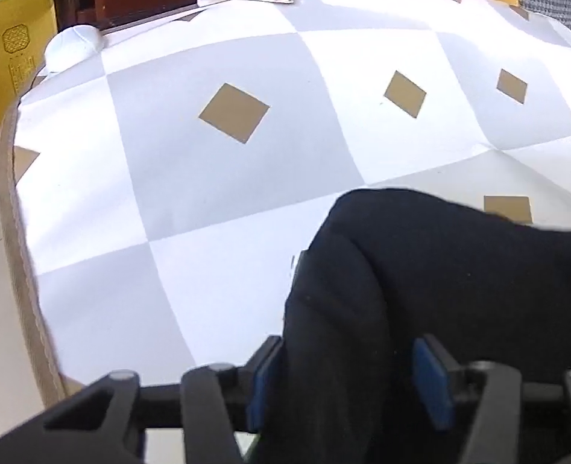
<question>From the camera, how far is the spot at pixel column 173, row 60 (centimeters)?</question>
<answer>37.0 cm</answer>
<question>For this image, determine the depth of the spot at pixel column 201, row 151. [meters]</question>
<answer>0.338 m</answer>
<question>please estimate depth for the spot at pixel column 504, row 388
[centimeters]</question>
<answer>7.7 cm</answer>
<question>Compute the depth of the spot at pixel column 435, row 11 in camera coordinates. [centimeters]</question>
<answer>51.3 cm</answer>
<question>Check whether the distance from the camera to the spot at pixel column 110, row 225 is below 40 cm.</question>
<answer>Yes</answer>
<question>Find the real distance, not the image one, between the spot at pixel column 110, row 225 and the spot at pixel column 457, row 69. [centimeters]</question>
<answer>42.3 cm</answer>
